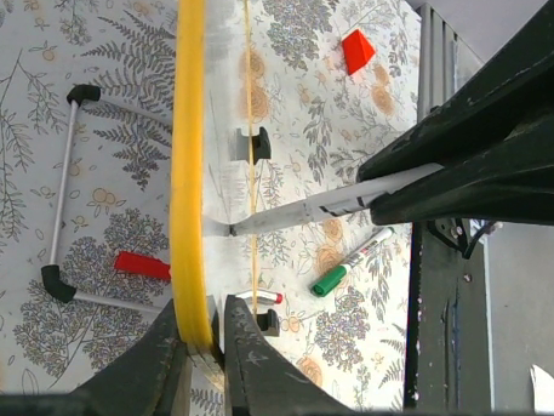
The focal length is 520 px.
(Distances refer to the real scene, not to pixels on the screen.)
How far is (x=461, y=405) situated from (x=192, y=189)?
1.673ft

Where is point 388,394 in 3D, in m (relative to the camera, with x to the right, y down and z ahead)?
(0.098, 0.167, 0.468)

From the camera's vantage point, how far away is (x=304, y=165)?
50.5cm

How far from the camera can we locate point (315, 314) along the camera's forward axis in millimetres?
442

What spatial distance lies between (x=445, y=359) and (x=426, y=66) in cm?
41.4

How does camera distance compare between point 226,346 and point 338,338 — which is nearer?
point 226,346

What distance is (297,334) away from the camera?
0.42 m

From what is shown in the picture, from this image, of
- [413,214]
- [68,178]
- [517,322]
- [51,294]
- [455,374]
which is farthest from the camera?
[517,322]

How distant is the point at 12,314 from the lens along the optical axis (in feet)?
0.91

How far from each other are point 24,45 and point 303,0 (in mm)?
354

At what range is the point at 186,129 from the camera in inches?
4.26

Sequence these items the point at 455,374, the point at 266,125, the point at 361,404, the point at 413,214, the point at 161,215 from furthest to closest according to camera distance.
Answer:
the point at 455,374 → the point at 266,125 → the point at 361,404 → the point at 161,215 → the point at 413,214

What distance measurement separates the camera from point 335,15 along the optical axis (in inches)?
25.52

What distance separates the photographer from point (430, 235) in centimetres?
60.5

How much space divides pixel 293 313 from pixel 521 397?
1.148 feet

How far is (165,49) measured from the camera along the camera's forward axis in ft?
1.44

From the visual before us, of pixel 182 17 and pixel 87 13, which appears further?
pixel 87 13

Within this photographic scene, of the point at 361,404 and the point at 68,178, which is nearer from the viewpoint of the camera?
the point at 68,178

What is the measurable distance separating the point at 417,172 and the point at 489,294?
0.51 metres

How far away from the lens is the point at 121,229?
346 millimetres

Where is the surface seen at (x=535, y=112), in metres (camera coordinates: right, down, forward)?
(0.080, -0.030, 0.177)

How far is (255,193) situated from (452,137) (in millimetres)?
275

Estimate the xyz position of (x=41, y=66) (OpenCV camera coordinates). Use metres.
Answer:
(-0.164, -0.099, 0.351)
